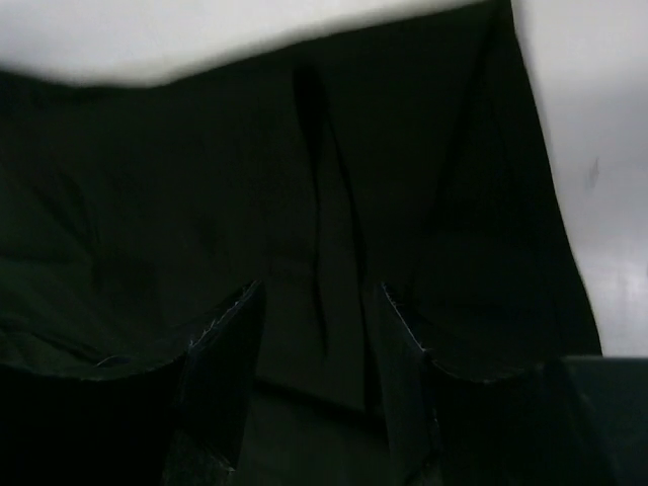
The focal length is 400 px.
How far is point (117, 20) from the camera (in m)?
0.196
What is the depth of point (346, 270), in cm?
18.8
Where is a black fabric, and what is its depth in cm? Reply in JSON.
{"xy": [327, 167], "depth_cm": 17.0}
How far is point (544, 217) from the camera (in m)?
0.141
